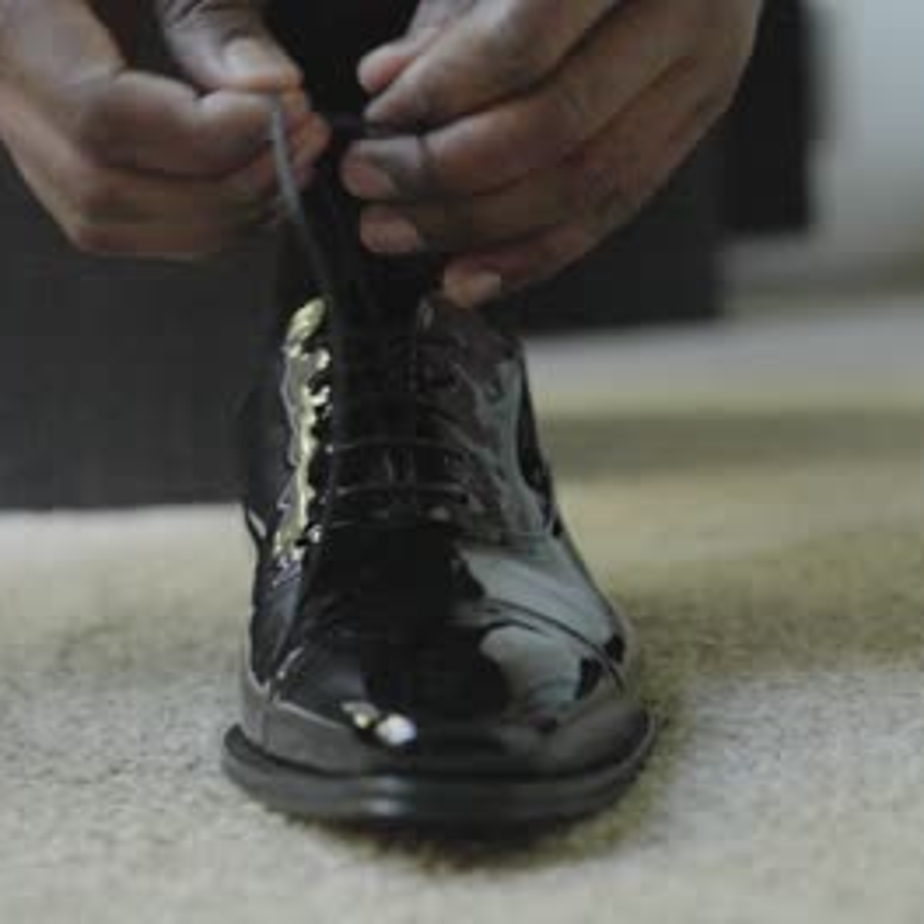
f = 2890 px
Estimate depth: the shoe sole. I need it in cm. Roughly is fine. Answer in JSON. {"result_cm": 67}
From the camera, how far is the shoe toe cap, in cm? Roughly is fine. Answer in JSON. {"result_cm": 69}
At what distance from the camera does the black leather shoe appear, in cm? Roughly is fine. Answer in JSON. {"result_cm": 75}
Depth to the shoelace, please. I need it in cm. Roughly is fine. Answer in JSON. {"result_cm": 79}
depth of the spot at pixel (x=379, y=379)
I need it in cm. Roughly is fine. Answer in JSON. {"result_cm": 80}
